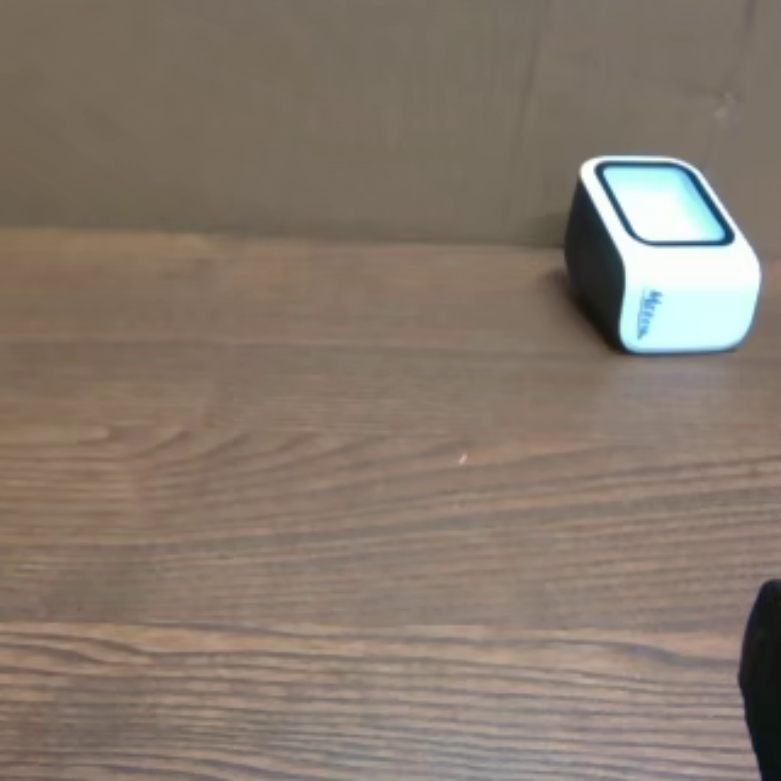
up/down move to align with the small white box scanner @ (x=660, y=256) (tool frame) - 8.8 centimeters down.
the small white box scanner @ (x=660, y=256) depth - 47.2 centimeters.
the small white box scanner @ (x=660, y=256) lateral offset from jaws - 20.7 centimeters to the right.
